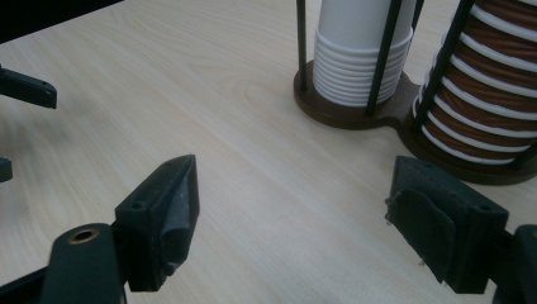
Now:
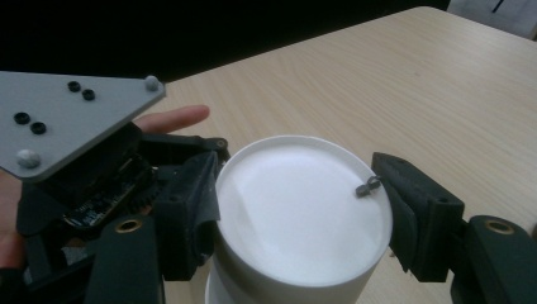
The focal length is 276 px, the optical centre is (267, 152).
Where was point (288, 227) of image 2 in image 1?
out of view
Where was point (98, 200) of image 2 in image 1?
out of view
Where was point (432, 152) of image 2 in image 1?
[235, 51]
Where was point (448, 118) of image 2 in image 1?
[252, 26]
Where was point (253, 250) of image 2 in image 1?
out of view
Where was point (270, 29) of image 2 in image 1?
out of view
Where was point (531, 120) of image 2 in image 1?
[309, 17]
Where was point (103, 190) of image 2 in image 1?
out of view
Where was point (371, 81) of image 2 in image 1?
[194, 14]
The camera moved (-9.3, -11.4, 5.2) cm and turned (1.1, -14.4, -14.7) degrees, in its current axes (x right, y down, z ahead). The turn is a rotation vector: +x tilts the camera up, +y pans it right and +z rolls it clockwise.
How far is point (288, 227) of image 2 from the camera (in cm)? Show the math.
Same point in image 1: out of view, so can't triangulate
Estimated depth ≈ 8.1 cm
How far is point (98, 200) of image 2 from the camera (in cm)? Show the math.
Same point in image 1: out of view, so can't triangulate
Estimated depth ≈ 13.5 cm
